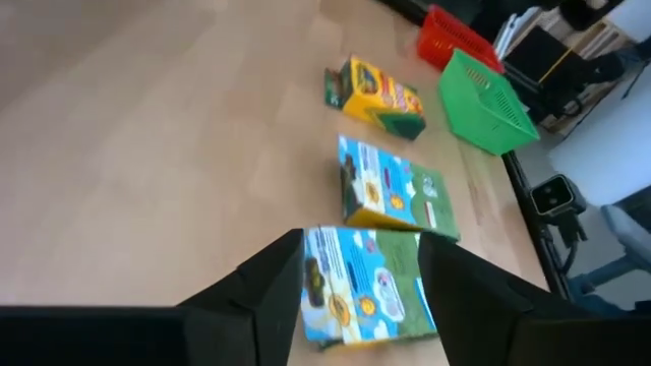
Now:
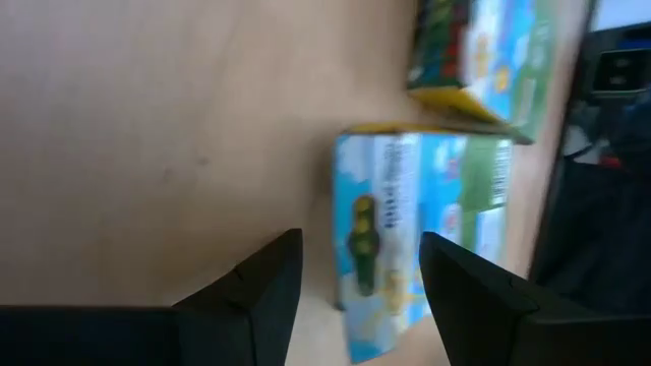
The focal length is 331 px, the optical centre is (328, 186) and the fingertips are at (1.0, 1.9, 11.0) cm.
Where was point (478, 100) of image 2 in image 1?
[378, 212]
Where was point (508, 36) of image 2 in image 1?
[394, 183]
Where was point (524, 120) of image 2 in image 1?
[434, 224]
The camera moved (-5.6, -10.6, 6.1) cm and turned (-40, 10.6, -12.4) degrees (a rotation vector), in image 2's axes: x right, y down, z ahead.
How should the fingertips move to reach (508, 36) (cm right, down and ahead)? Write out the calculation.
Same point in image 1: (394, 183)
Lens distortion: small
Without the rotation = (394, 183) rotated by (40, -10.6, 12.4) degrees = (369, -78)
Shift in x = 369 - 508 = -139 px
Pixels from centre = 369 - 328 = 41 px
Depth = (focal length · move right - pixels from centre · move ahead) / shift = (331 · (-5.6) - 41 · 6.1) / (-139) = (-1853.6 - 250.1) / (-139) = -2103.7 / (-139) = 15.1 cm
Right of the camera ≈ 8.3 cm
Down from the camera ≈ -7.0 cm
Offset = (right, down, depth) - fingertips = (8.3, -7.0, 15.1) - (1.0, 1.9, 11.0) = (7.3, -8.9, 4.1) cm
Would the fingertips close on that exact spot? no
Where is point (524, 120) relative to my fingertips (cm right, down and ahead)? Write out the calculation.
Same point in image 1: (434, 224)
Lens distortion: small
Without the rotation = (434, 224) rotated by (40, -10.6, 12.4) degrees = (395, -7)
Shift in x = 395 - 524 = -129 px
Pixels from centre = 395 - 328 = 67 px
Depth = (focal length · move right - pixels from centre · move ahead) / shift = (331 · (-5.6) - 67 · 6.1) / (-129) = (-1853.6 - 408.7) / (-129) = -2262.3 / (-129) = 17.5 cm
Right of the camera = (x - centre x) · depth / focal length = (524 - 328) · 17.5 / 331 = 10.4 cm
Down from the camera = (y - centre y) · depth / focal length = (120 - 186) · 17.5 / 331 = -3.5 cm
Offset = (right, down, depth) - fingertips = (10.4, -3.5, 17.5) - (1.0, 1.9, 11.0) = (9.4, -5.4, 6.5) cm
Would the fingertips close on that exact spot? no
